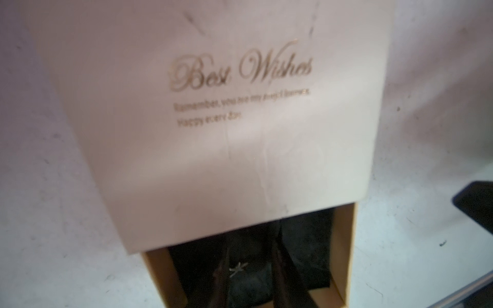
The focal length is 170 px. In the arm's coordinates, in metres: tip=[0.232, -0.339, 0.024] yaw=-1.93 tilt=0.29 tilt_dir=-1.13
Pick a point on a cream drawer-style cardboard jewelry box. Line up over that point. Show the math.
Cream drawer-style cardboard jewelry box: at (221, 99)
Where the gripper would land: (245, 239)
Gap right in the image ≈ -0.013 m
Gap up in the image ≈ 0.074 m
Image right, in the arm's axes = (cos(yaw), sin(yaw)) = (cos(-1.93), sin(-1.93)) = (-0.352, -0.936)
Image up, in the arm's axes = (-sin(yaw), cos(yaw)) = (0.936, -0.352)
Move = gap right × image right + gap up × image up = -0.013 × (-0.352, -0.936) + 0.074 × (0.936, -0.352) = (0.074, -0.014) m
Target = tip + move = (0.232, -0.339) + (0.074, -0.014) = (0.306, -0.353) m
Distance to move = √(0.074² + (-0.014)²) = 0.075 m
Lined up already (within 0.02 m)? 0.075 ≥ 0.02, so no
